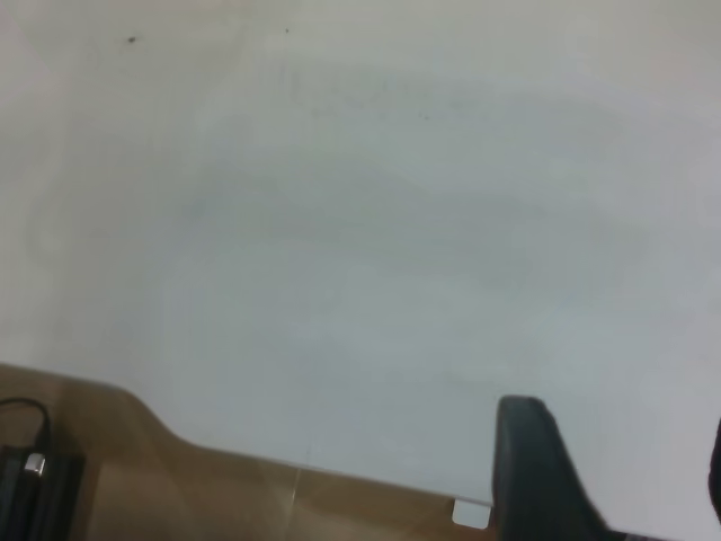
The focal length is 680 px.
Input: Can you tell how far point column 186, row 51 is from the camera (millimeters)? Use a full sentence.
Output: The distance from the camera to point column 186, row 51 comes out to 499 millimeters.
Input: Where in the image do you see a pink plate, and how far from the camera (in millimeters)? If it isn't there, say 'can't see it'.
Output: can't see it
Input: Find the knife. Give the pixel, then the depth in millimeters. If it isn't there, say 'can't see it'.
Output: can't see it
